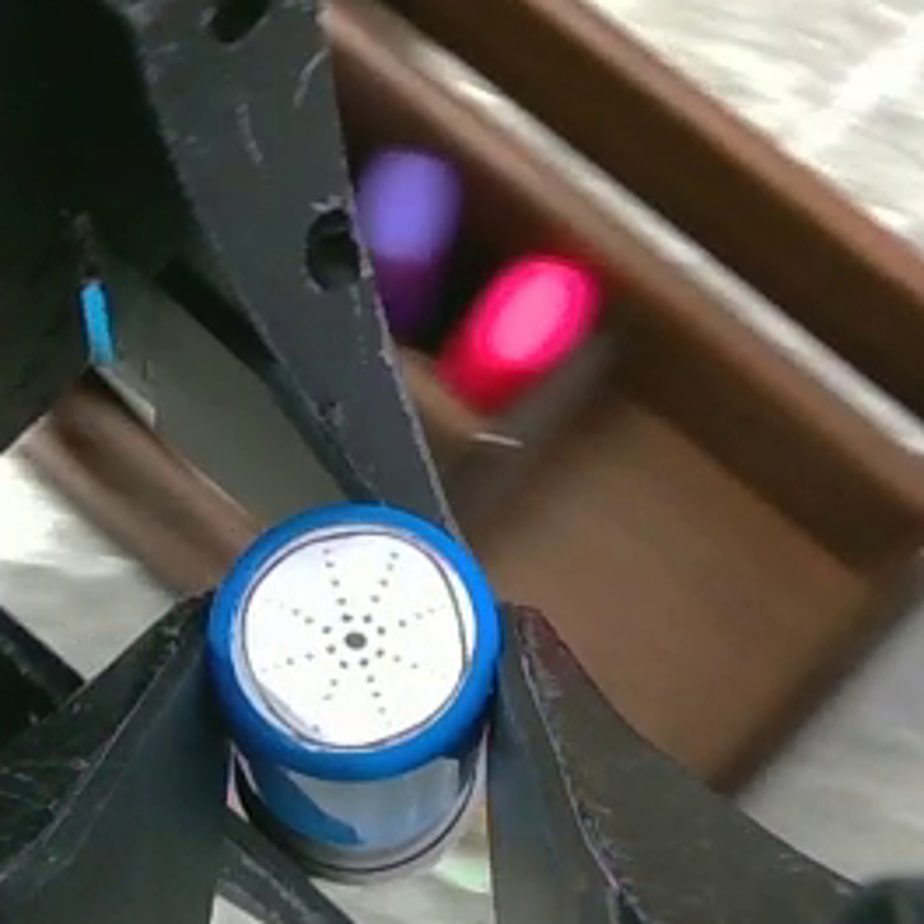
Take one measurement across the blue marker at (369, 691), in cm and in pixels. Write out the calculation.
True span ≈ 2.5 cm
Edge pixels: (218, 691), (491, 691)
Span in the image = 491 − 218 = 273 px
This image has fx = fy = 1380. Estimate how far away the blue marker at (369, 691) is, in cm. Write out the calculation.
Distance from the camera = focal length × true span ÷ span in the image = 1380 × 2.5 ÷ 273 = 12.6 cm
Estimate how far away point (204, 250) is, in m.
0.13
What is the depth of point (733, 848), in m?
0.08
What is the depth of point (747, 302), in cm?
29.6
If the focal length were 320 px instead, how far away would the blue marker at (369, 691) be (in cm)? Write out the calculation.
Distance from the camera = focal length × true span ÷ span in the image = 320 × 2.5 ÷ 273 = 2.9 cm
